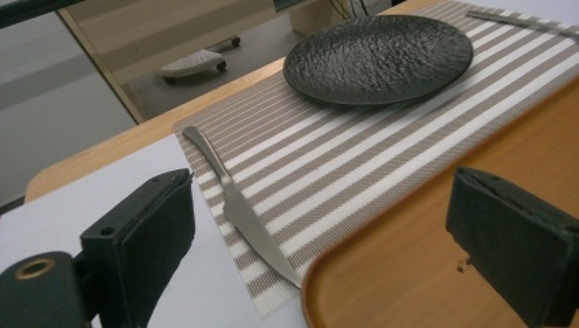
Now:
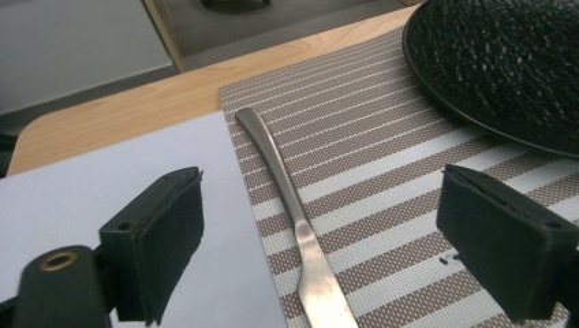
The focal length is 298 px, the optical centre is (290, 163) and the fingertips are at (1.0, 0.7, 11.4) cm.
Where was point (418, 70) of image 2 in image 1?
[291, 81]
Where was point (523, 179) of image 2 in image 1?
[358, 127]
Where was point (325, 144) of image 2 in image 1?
[241, 136]
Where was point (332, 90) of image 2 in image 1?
[247, 105]
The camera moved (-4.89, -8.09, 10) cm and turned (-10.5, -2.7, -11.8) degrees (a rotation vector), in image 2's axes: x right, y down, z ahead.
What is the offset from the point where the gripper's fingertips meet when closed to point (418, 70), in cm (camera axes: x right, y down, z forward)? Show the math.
Match in image 1: (291, 81)
Lens distortion: small
Without the rotation = (291, 81) rotated by (10.5, 2.7, 11.8) degrees = (329, 22)
Parallax in x = 329 - 418 = -89 px
Pixels from centre = 329 - 290 = 39 px
Depth = (focal length * move right - pixels from centre * move ahead) / parallax = (298 * (-4.89) - 39 * 10) / (-89) = (-1457.22 - 390) / (-89) = -1847.22 / (-89) = 20.8 cm
Right of the camera = (x - centre x) * depth / focal length = (418 - 290) * 20.8 / 298 = 8.9 cm
Down from the camera = (y - centre y) * depth / focal length = (70 - 163) * 20.8 / 298 = -6.5 cm
Offset = (right, down, depth) - fingertips = (8.9, -6.5, 20.8) - (1.0, 0.7, 11.4) = (7.9, -7.2, 9.4) cm
If I closed now, would that point be between the fingertips? no
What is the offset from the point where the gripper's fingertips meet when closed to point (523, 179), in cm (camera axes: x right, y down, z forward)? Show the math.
Match in image 1: (358, 127)
Lens distortion: small
Without the rotation = (358, 127) rotated by (10.5, 2.7, 11.8) degrees = (388, 86)
Parallax in x = 388 - 523 = -135 px
Pixels from centre = 388 - 290 = 98 px
Depth = (focal length * move right - pixels from centre * move ahead) / parallax = (298 * (-4.89) - 98 * 10) / (-135) = (-1457.22 - 980) / (-135) = -2437.22 / (-135) = 18.1 cm
Right of the camera ≈ 14.4 cm
Down from the camera ≈ 1.0 cm
Offset = (right, down, depth) - fingertips = (14.4, 1.0, 18.1) - (1.0, 0.7, 11.4) = (13.4, 0.3, 6.7) cm
If I closed now, would that point be between the fingertips? no
